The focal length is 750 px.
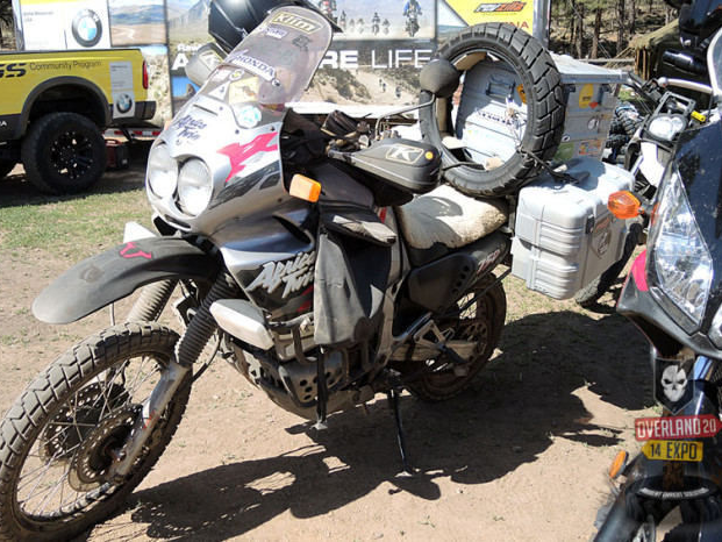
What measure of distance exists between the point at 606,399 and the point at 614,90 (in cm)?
192

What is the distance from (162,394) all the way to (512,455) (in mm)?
1837

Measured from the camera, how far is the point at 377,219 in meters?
3.16

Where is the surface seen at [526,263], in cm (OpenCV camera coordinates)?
(88, -4, 400)

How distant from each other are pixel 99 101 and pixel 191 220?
7858 millimetres

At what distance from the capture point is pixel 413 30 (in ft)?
41.1

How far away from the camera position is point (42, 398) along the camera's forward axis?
2.72m

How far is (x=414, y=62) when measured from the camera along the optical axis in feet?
41.6

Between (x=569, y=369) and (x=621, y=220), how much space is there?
1.17 meters

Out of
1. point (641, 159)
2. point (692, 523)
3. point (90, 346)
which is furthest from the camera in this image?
point (641, 159)

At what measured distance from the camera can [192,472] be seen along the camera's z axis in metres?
3.57

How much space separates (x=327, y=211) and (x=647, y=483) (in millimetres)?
1530

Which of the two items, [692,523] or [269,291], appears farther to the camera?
[269,291]

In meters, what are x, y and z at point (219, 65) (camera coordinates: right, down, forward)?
(-0.58, -0.84, 3.05)

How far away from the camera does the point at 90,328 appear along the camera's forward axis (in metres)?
5.15

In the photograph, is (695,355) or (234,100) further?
(234,100)

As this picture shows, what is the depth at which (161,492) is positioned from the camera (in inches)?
133

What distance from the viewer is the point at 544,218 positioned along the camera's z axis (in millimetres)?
3834

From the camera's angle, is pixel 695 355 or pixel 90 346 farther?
pixel 90 346

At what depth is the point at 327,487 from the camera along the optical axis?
3.51 m

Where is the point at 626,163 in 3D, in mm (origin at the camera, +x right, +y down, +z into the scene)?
(2469, -1002, 6967)

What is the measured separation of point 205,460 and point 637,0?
116 ft

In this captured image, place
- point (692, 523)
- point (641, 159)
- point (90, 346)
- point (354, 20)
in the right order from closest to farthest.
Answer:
point (692, 523) < point (90, 346) < point (641, 159) < point (354, 20)
